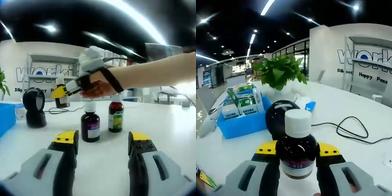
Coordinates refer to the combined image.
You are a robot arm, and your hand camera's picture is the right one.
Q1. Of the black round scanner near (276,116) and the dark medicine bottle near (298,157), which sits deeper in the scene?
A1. black round scanner

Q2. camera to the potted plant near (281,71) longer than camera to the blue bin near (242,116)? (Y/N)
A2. Y.

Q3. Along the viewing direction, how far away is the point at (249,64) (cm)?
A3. 534.1

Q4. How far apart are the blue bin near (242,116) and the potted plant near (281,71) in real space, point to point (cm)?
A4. 33.6

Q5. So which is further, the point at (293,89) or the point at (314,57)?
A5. point at (314,57)

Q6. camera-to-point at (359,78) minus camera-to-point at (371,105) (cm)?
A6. 134.2

